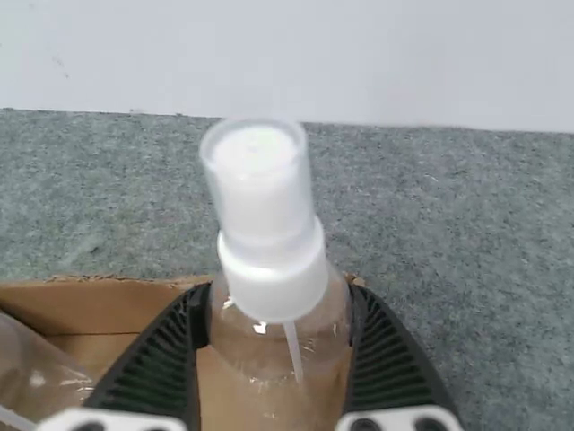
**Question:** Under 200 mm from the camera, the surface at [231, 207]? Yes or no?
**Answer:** Yes

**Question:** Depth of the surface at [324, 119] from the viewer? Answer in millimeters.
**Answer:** About 301 mm

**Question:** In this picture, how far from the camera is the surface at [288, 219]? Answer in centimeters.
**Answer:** About 8.4 cm

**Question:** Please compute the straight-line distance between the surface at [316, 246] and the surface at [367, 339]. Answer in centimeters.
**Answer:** About 2.8 cm

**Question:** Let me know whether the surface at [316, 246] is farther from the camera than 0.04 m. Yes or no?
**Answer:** Yes

